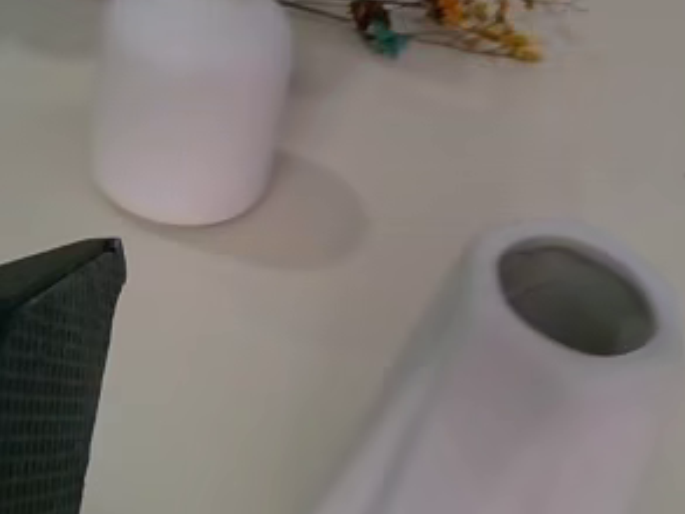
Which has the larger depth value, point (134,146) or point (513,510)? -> point (134,146)
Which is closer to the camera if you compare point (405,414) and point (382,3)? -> point (405,414)
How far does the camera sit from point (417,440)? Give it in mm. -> 203 millimeters
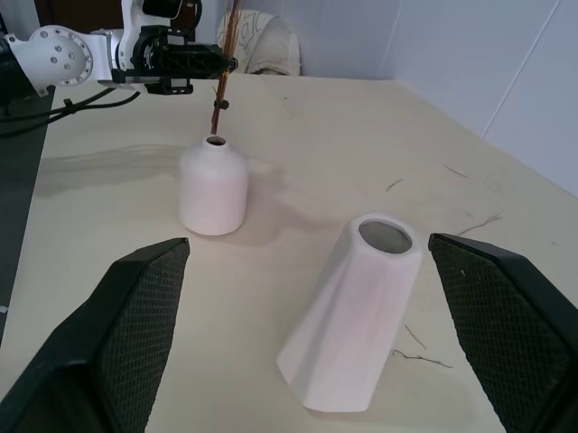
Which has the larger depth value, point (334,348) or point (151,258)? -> point (334,348)
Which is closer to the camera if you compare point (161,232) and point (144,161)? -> point (161,232)
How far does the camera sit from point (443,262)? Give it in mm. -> 97 millimeters
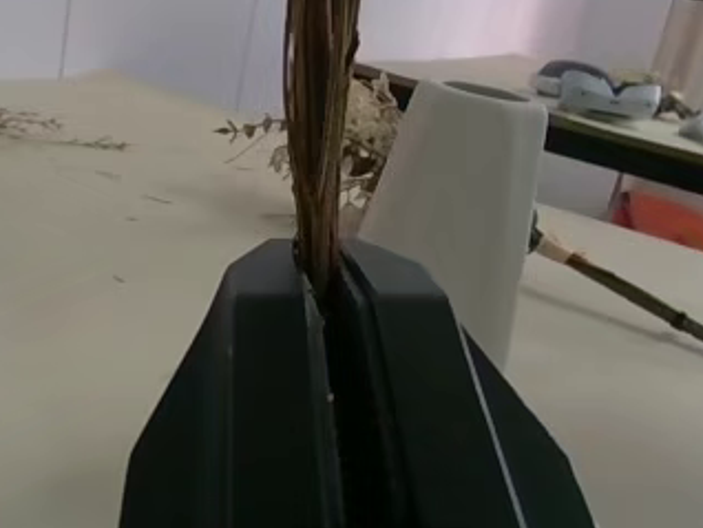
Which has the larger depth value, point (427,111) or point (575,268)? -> point (575,268)
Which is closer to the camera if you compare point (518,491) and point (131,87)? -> point (518,491)
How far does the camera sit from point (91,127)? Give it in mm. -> 737 millimeters
